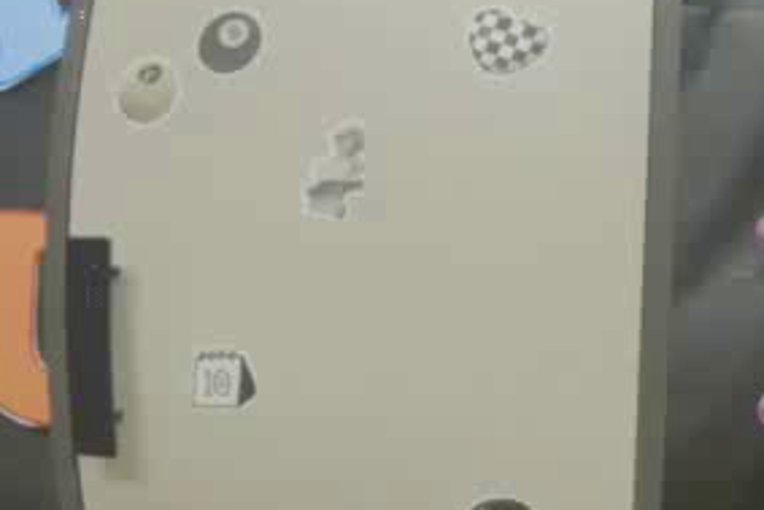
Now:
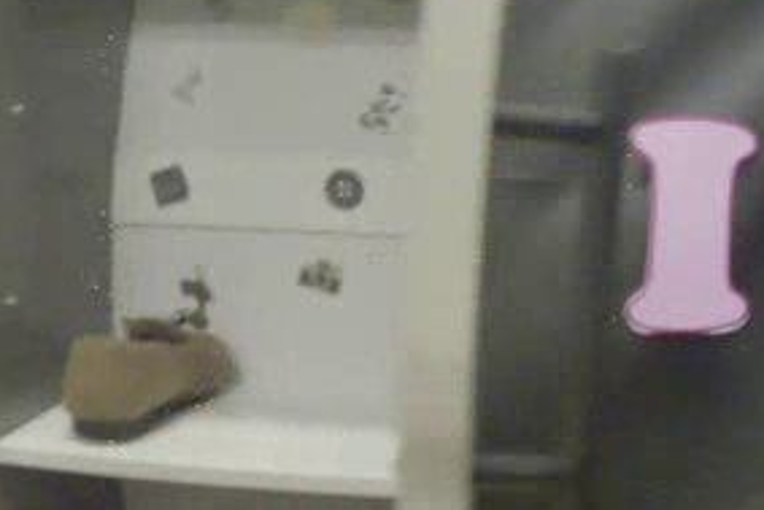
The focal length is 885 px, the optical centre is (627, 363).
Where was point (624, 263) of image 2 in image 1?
[757, 359]
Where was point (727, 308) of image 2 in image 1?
out of view
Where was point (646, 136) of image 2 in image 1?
out of view
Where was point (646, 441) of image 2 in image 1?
out of view
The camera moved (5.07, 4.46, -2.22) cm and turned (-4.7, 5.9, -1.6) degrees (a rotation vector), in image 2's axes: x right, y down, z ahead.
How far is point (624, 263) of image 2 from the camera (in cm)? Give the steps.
Same point in image 1: (757, 359)
Lens distortion: too large to triangulate
Estimated depth: about 110.5 cm
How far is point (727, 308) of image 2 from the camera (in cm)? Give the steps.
Same point in image 1: out of view, so can't triangulate
Estimated depth: about 113.7 cm
